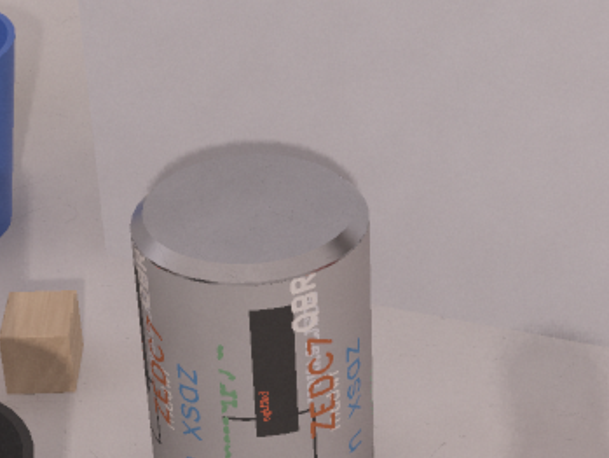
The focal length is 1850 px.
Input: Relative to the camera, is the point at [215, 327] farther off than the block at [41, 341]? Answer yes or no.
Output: no
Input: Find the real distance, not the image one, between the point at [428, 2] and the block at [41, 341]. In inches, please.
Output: about 7.2 inches
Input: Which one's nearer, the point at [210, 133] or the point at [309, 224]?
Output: the point at [309, 224]
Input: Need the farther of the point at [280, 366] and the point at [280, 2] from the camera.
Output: the point at [280, 2]
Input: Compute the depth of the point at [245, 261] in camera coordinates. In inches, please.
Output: about 21.3 inches
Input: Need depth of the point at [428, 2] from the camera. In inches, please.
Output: about 25.3 inches
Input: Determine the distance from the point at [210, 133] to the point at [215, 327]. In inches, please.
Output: about 6.7 inches
